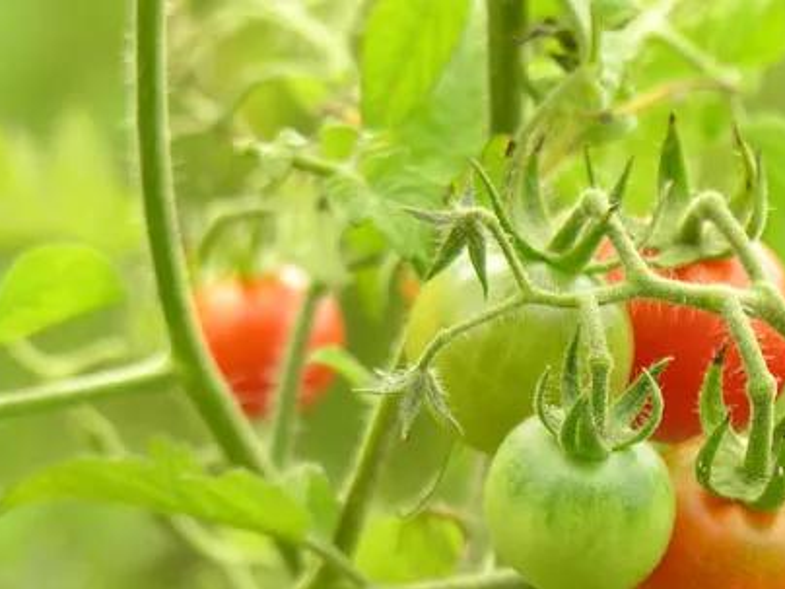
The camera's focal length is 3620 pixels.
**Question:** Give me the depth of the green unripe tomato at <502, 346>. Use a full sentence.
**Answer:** The green unripe tomato at <502, 346> is at a depth of 45.9 centimetres.

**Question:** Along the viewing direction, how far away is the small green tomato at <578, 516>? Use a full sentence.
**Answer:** The small green tomato at <578, 516> appears at a camera distance of 44.3 centimetres.

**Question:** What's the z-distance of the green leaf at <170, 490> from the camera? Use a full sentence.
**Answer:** The green leaf at <170, 490> is at a depth of 50.2 centimetres.

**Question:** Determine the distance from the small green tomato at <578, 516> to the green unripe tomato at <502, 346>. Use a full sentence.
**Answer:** In the real scene, the small green tomato at <578, 516> and the green unripe tomato at <502, 346> are separated by 2.8 centimetres, point to point.

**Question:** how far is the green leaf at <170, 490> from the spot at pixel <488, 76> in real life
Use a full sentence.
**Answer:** Between the spot at pixel <488, 76> and the green leaf at <170, 490>, the distance is 7.4 centimetres.

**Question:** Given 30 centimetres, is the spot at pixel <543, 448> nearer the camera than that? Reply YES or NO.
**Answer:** NO

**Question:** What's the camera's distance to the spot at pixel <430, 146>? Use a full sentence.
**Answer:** The spot at pixel <430, 146> appears at a camera distance of 50.0 centimetres.

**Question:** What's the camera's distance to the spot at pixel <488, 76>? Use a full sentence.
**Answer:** The distance between the lens and the spot at pixel <488, 76> is 51.3 centimetres.

